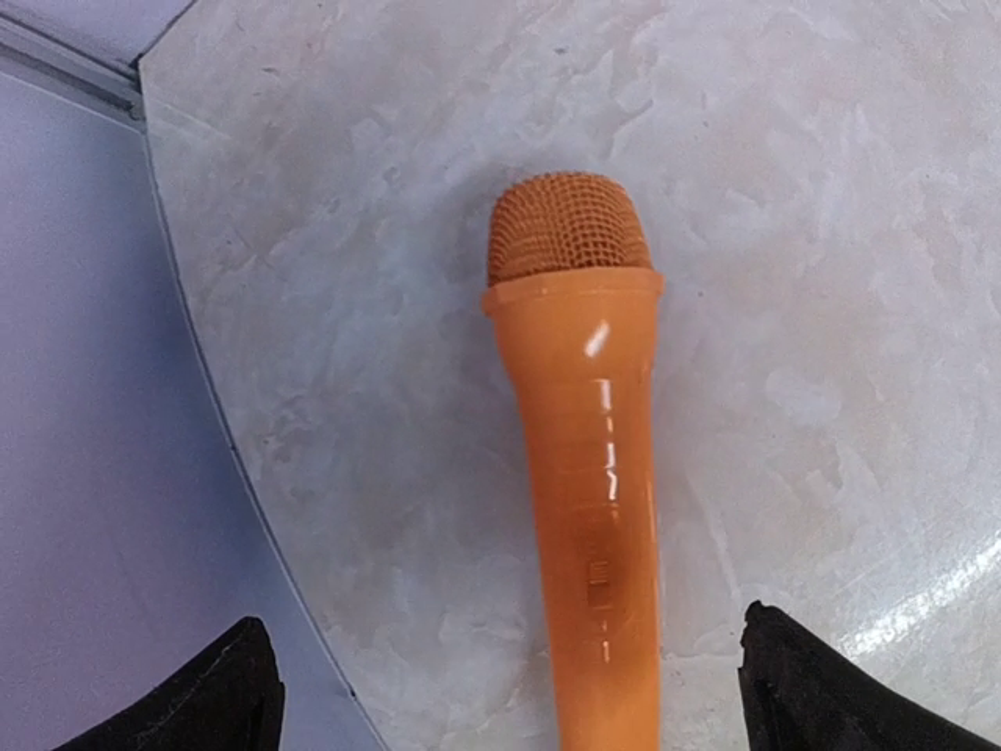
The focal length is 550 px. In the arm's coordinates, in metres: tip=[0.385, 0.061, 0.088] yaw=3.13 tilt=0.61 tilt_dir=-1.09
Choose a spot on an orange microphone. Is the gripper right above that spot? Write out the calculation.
Orange microphone: at (574, 290)
Where the gripper would land: (565, 581)
Offset right in the image ~ 0.008 m
Offset up in the image ~ 0.073 m
Image right, in the arm's axes = (cos(yaw), sin(yaw)) = (cos(3.13), sin(3.13)) = (-1.000, 0.012)
Image up, in the arm's axes = (-sin(yaw), cos(yaw)) = (-0.012, -1.000)
Move = offset right * image right + offset up * image up = 0.008 * (-1.000, 0.012) + 0.073 * (-0.012, -1.000) = (-0.009, -0.073) m
Target = tip + move = (0.385, 0.061) + (-0.009, -0.073) = (0.376, -0.012) m
Length of the move = sqrt((-0.009)**2 + (-0.073)**2) = 0.074 m
Lined up (within 0.02 m)? 0.074 >= 0.02, so no
